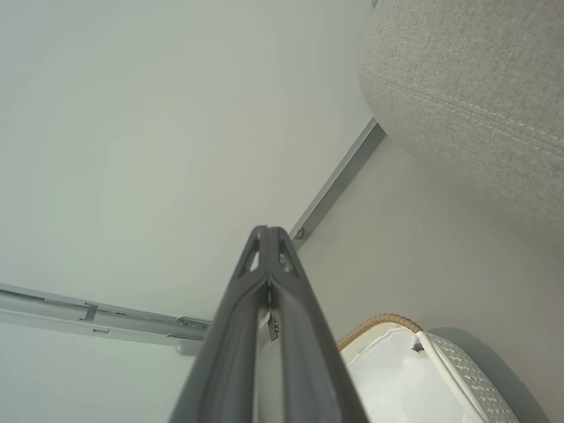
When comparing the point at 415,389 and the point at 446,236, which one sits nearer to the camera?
the point at 415,389

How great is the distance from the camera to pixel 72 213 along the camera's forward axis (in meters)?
0.602

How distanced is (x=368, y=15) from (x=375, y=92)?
345 mm

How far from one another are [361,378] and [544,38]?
0.470 metres

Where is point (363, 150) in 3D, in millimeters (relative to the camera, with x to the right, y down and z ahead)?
(207, -154, 747)

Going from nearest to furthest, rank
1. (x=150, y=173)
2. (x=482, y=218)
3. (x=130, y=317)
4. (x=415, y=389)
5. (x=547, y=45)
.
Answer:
(x=547, y=45)
(x=415, y=389)
(x=482, y=218)
(x=150, y=173)
(x=130, y=317)

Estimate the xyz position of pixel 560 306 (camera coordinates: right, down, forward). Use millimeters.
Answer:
(345, 118, 369)

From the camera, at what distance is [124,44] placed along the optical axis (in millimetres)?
469

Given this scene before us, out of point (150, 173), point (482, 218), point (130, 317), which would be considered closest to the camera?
point (482, 218)

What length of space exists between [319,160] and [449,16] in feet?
1.589

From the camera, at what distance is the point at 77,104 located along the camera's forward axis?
49.3cm

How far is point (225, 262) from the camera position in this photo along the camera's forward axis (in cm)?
79.7

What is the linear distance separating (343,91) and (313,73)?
80 mm

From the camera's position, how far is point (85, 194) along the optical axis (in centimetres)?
58.8

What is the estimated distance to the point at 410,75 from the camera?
0.816 ft

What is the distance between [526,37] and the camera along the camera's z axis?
0.161 m

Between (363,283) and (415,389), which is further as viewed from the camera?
(363,283)

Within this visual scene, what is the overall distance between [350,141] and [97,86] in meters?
0.535

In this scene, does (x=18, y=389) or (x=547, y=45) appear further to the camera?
(x=18, y=389)

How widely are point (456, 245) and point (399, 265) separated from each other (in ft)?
0.358

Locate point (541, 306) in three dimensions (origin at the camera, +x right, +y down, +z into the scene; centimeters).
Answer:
(33.4, 12.2, 38.5)

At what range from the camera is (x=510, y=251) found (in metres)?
0.435

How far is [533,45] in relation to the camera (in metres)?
0.158
